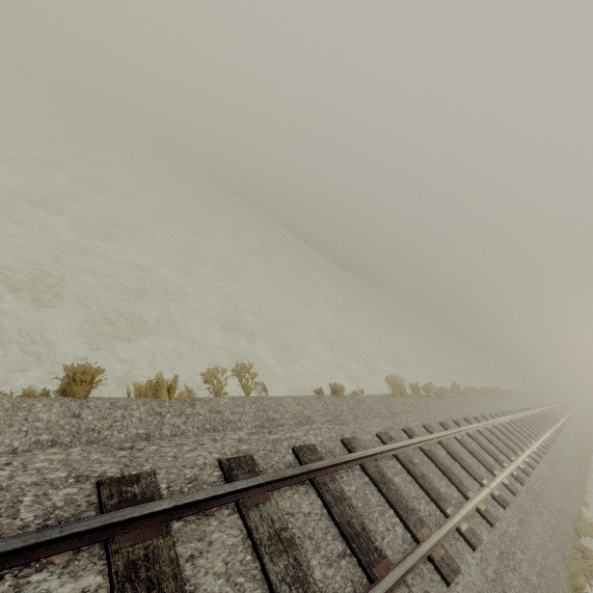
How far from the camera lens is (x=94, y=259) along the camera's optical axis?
9494 mm

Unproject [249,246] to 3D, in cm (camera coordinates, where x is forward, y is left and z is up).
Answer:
(2397, 368, 389)

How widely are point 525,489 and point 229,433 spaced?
9950 millimetres

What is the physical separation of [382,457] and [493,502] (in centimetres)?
365

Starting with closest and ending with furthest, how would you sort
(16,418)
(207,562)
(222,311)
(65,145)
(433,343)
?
(207,562), (16,418), (222,311), (65,145), (433,343)

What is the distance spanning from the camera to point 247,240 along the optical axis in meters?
25.7

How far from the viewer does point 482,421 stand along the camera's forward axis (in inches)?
512

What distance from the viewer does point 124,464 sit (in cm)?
335

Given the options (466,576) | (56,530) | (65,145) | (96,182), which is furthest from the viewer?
(65,145)

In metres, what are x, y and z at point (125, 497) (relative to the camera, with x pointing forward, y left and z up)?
(3.02, 1.68, -1.98)

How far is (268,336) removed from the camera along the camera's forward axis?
11.4 metres

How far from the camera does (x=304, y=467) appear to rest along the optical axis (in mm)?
4504

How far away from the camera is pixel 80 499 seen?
9.32 ft

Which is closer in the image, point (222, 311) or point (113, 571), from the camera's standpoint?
point (113, 571)

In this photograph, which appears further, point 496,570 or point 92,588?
point 496,570

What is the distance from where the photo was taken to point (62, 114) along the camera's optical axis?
1148 inches

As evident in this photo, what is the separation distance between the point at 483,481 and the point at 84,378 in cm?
933

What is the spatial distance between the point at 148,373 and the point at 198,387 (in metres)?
1.12

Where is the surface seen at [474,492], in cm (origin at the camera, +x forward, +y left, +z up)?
(736, -426, -468)

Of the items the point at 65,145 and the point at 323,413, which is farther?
the point at 65,145

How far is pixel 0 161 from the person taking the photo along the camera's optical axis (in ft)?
39.0

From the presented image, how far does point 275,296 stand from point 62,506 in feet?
44.5
